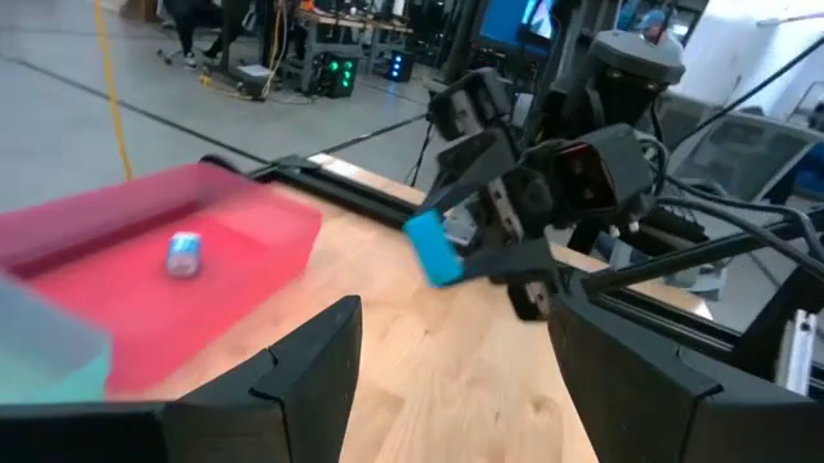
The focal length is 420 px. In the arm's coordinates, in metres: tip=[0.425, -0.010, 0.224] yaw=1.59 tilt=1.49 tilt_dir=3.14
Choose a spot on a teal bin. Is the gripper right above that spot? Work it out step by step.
Teal bin: at (56, 351)
Spot straight below the gripper: below the image
Gap right in the image ~ -0.212 m
Gap up in the image ~ 0.133 m
Image right, in the arm's axes = (cos(yaw), sin(yaw)) = (cos(1.59), sin(1.59)) = (-0.019, 1.000)
Image up, in the arm's axes = (-sin(yaw), cos(yaw)) = (-1.000, -0.019)
Move = gap right * image right + gap up * image up = -0.212 * (-0.019, 1.000) + 0.133 * (-1.000, -0.019) = (-0.129, -0.215) m
Target = tip + move = (0.425, -0.010) + (-0.129, -0.215) = (0.296, -0.225) m
Distance to move = sqrt((-0.129)**2 + (-0.215)**2) = 0.251 m
Lined up (within 0.02 m)? 0.251 >= 0.02, so no
